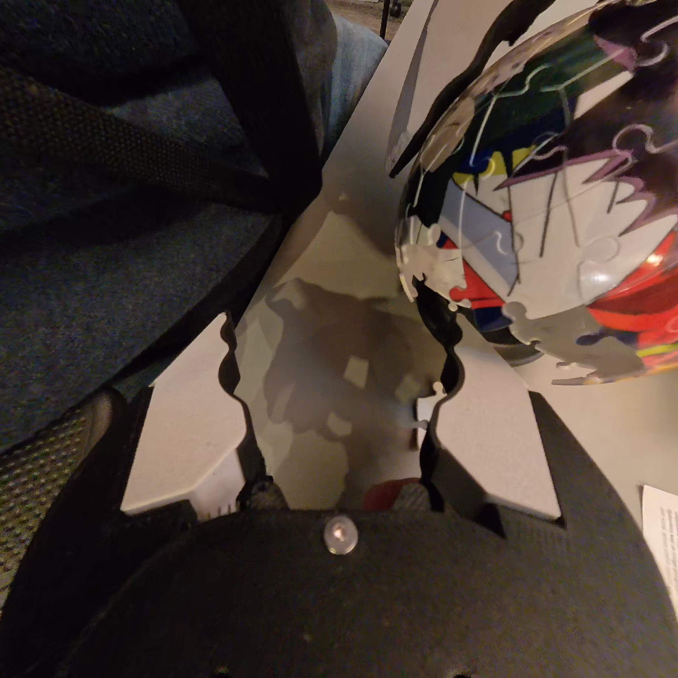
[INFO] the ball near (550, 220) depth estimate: 7.0 centimeters
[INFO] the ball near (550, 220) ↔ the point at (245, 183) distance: 11.3 centimeters
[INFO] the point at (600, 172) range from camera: 6.4 centimeters
